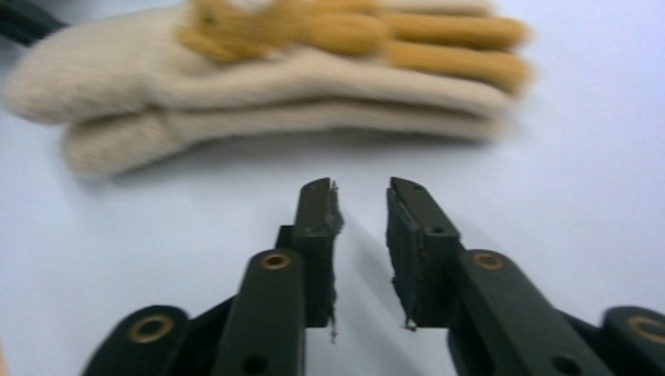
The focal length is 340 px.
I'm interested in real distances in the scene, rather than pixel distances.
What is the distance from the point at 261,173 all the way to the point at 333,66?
0.191 ft

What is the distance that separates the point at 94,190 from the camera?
15.3cm

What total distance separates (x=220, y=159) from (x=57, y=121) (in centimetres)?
6.2

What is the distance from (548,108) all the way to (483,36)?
49mm

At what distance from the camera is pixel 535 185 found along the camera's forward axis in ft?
0.46

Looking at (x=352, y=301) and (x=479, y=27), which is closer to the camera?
(x=352, y=301)

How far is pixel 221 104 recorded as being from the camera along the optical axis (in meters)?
0.12

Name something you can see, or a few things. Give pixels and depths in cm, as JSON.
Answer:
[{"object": "glove", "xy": [298, 74], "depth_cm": 11.9}]

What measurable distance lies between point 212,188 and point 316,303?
0.09m

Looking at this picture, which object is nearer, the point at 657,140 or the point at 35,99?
the point at 35,99

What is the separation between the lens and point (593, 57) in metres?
0.17

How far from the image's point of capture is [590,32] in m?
0.18

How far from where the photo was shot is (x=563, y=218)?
0.429 ft

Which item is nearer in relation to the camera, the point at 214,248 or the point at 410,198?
the point at 410,198

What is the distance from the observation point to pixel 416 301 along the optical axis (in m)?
0.07

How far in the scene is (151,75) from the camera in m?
0.12

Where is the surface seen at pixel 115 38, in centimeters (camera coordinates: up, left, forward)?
(5.9, 8.5, 13.3)

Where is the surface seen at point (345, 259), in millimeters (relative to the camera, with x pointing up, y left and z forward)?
(-27, -5, 129)
